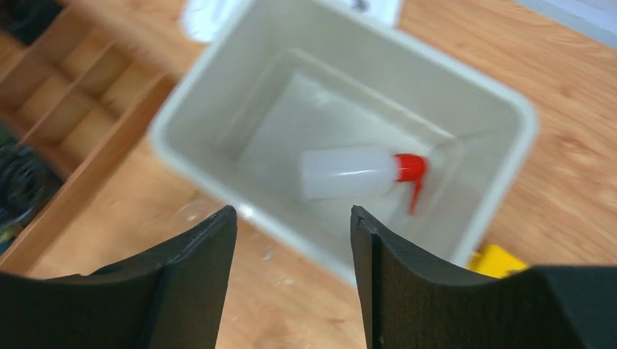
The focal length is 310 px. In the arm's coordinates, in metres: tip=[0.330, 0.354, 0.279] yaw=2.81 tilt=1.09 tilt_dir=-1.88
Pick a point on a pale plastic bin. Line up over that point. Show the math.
Pale plastic bin: at (509, 109)
Spot straight below the gripper: (308, 228)
Offset right in the picture ≈ 0.178 m
Offset up in the picture ≈ 0.099 m
Picture right, in the arm's axes = (cos(yaw), sin(yaw)) = (cos(2.81), sin(2.81)) = (-0.946, 0.326)
Picture up, in the arm's axes = (-sin(yaw), cos(yaw)) = (-0.326, -0.946)
Move = offset right · picture right + offset up · picture up = 0.178 · (-0.946, 0.326) + 0.099 · (-0.326, -0.946) = (-0.201, -0.036) m
New position = tip + move = (0.330, 0.354) + (-0.201, -0.036) = (0.129, 0.318) m
Length of the move = √((-0.201)² + (-0.036)²) = 0.204 m
Already lined up (within 0.02 m)? 0.204 ≥ 0.02, so no
